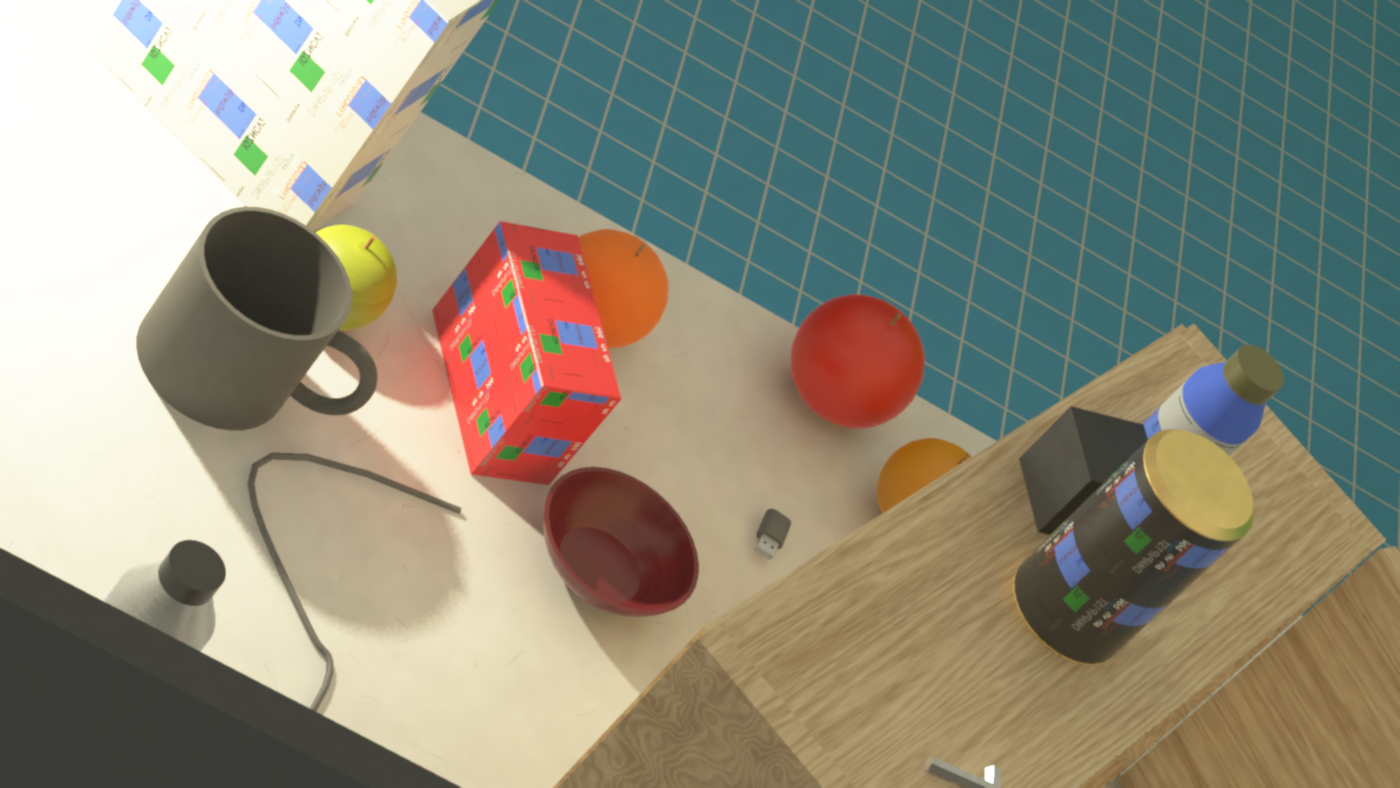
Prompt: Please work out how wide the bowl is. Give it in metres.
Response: 0.10 metres

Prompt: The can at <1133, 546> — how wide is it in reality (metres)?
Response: 0.06 metres

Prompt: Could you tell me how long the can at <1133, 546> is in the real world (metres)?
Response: 0.13 metres

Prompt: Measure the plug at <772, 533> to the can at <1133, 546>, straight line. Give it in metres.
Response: 0.42 metres

